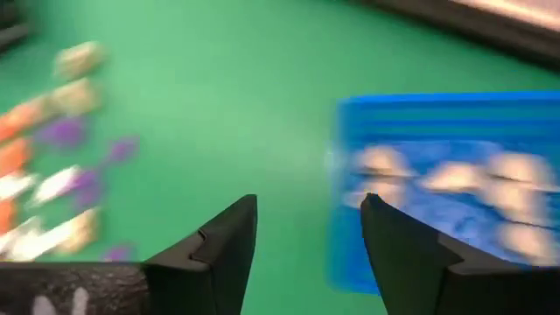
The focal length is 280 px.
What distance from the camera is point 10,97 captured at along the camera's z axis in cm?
31.2

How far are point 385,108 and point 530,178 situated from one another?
0.332 feet

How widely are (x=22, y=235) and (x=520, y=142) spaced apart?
16.78 inches

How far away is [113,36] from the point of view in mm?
308

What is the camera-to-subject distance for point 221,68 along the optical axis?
26.8 cm

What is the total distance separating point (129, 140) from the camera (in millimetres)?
274

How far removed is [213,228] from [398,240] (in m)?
0.049

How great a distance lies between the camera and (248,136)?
0.246 m

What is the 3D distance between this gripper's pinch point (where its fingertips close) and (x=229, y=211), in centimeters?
3.4

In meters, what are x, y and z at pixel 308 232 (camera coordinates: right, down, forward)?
(0.019, 0.056, 0.216)

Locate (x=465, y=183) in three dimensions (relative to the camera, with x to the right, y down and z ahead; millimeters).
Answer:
(123, 17, 191)

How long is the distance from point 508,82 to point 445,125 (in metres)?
0.065

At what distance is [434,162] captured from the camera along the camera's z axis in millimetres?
199

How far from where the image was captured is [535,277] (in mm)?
40

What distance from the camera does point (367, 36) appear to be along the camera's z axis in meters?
0.240

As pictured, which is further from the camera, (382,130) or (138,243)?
(138,243)

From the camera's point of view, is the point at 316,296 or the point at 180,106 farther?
the point at 180,106

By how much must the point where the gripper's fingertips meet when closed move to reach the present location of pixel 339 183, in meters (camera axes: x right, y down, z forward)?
(0.032, 0.001, 0.109)

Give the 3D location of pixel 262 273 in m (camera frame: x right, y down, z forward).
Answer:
(-0.016, 0.088, 0.218)

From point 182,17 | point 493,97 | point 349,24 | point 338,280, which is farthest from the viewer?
point 182,17

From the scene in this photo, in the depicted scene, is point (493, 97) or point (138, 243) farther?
point (138, 243)

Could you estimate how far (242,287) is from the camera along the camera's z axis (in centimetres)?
8.5

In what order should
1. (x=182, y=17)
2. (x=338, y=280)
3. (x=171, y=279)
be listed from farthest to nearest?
(x=182, y=17)
(x=338, y=280)
(x=171, y=279)

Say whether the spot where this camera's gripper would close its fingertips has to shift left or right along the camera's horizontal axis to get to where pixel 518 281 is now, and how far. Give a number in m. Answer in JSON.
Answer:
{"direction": "right", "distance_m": 0.025}

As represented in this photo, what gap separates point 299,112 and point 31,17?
0.352 m

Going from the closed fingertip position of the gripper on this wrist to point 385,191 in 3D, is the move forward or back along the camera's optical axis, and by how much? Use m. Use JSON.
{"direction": "forward", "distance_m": 0.096}

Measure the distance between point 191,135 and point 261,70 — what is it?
0.283ft
